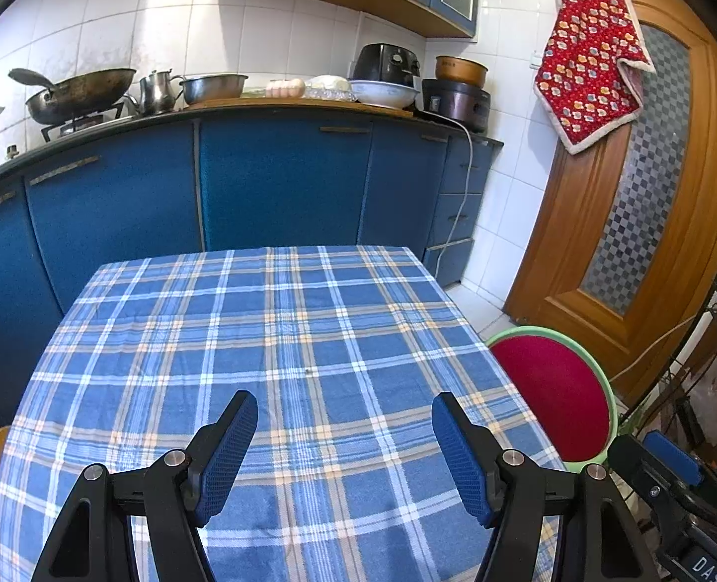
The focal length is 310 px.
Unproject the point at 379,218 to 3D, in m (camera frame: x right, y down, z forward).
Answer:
(0.069, -0.233, 0.967)

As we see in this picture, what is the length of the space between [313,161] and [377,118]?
234 millimetres

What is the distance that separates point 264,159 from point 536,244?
3.680 feet

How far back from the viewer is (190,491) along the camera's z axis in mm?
57

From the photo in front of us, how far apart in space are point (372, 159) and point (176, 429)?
81.4cm

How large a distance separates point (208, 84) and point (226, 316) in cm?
71.4

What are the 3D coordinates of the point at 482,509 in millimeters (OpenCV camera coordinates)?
(33, 55, 59)

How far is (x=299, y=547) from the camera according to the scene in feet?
0.482

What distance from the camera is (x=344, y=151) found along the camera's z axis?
2.457ft

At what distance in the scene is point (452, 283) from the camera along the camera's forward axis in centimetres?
159.6

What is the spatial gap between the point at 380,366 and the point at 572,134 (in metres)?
1.138

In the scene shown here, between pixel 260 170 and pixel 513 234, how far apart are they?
116.0 cm

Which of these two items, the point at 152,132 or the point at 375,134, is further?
the point at 375,134

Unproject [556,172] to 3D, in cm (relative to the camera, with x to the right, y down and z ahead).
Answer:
(81.4, -50.5, 100.2)

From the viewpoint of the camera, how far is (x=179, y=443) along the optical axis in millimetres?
196

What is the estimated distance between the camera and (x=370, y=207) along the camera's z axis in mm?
915

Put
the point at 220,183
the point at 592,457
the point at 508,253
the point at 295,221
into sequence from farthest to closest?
the point at 508,253
the point at 295,221
the point at 220,183
the point at 592,457

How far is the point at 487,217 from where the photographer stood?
137.7 cm

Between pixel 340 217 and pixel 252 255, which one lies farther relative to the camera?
pixel 340 217

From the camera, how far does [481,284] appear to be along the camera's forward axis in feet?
4.958

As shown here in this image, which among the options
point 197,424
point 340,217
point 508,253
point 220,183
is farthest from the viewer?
point 508,253

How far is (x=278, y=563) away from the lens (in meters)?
0.134

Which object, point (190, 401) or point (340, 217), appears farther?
point (340, 217)
